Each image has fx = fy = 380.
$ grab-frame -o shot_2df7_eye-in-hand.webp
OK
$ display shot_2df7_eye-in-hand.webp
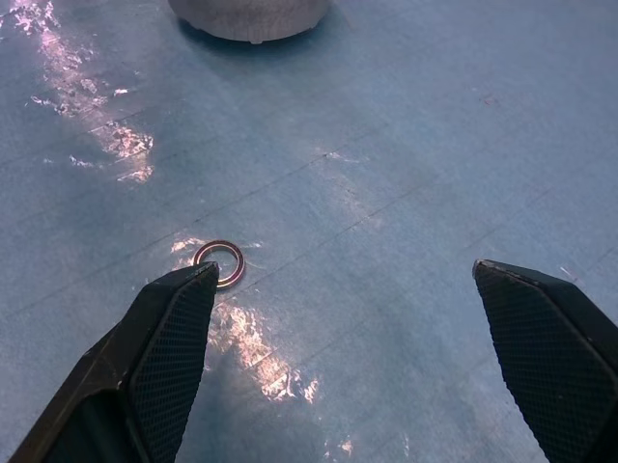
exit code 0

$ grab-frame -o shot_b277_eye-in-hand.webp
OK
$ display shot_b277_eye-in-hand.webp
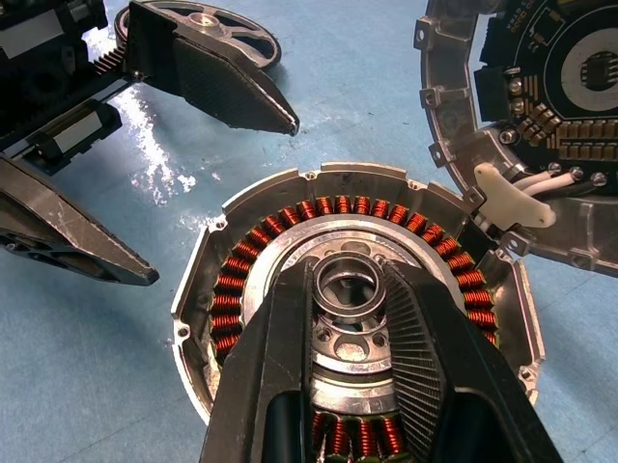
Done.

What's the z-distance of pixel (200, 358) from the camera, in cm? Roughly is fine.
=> About 10 cm.
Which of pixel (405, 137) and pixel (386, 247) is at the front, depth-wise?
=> Pixel (386, 247).
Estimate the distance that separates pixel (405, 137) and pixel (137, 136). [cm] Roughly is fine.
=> About 14 cm.
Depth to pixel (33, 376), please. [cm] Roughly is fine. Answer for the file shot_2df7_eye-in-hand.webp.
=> About 13 cm.
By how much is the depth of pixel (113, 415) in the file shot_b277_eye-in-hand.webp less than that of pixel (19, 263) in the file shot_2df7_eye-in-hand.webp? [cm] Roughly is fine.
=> 3 cm.
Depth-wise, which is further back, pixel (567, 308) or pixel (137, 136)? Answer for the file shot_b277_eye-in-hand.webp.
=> Pixel (137, 136).
